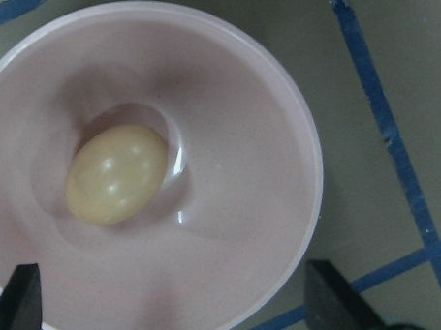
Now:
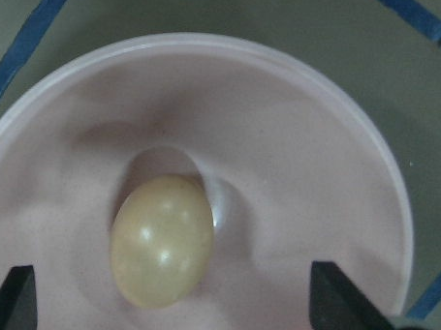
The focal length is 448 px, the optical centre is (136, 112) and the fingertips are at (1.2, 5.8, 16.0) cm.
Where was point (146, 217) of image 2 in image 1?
[114, 151]
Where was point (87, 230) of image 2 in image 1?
[59, 140]
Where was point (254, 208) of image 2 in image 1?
[195, 189]
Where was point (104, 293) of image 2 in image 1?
[47, 194]
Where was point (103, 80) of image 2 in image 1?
[143, 29]
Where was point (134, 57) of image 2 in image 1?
[177, 22]
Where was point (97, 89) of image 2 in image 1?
[133, 34]
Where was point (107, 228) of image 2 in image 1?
[75, 146]
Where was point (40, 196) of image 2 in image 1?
[40, 94]
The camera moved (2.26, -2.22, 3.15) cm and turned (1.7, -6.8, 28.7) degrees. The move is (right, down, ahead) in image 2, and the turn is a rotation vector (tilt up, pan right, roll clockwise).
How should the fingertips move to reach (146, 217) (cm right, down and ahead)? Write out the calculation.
Match in image 1: (114, 151)
Lens distortion: small
Corrected for the turn = (114, 151) rotated by (-1.7, 6.8, -28.7) degrees = (190, 157)
Parallax in y = 157 - 217 = -60 px
Pixels from centre = 157 - 112 = 45 px
Depth = (focal length * move down - pixels from centre * move ahead) / parallax = (448 * (-2.22) - 45 * 3.15) / (-60) = (-994.56 - 141.75) / (-60) = -1136.31 / (-60) = 18.9 cm
Right of the camera = (x - centre x) * depth / focal length = (146 - 136) * 18.9 / 448 = 0.4 cm
Down from the camera = (y - centre y) * depth / focal length = (217 - 112) * 18.9 / 448 = 4.4 cm
Offset = (right, down, depth) - fingertips = (0.4, 4.4, 18.9) - (1.2, 5.8, 16.0) = (-0.8, -1.4, 2.9) cm
If I closed now, would that point be between the fingertips? no
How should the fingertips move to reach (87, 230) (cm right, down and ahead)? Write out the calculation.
Match in image 1: (59, 140)
Lens distortion: small
Corrected for the turn = (59, 140) rotated by (-1.7, 6.8, -28.7) degrees = (136, 173)
Parallax in y = 173 - 230 = -57 px
Pixels from centre = 173 - 112 = 61 px
Depth = (focal length * move down - pixels from centre * move ahead) / parallax = (448 * (-2.22) - 61 * 3.15) / (-57) = (-994.56 - 192.15) / (-57) = -1186.71 / (-57) = 20.8 cm
Right of the camera = (x - centre x) * depth / focal length = (87 - 136) * 20.8 / 448 = -2.3 cm
Down from the camera = (y - centre y) * depth / focal length = (230 - 112) * 20.8 / 448 = 5.5 cm
Offset = (right, down, depth) - fingertips = (-2.3, 5.5, 20.8) - (1.2, 5.8, 16.0) = (-3.5, -0.3, 4.8) cm
If I closed now, would that point be between the fingertips? no
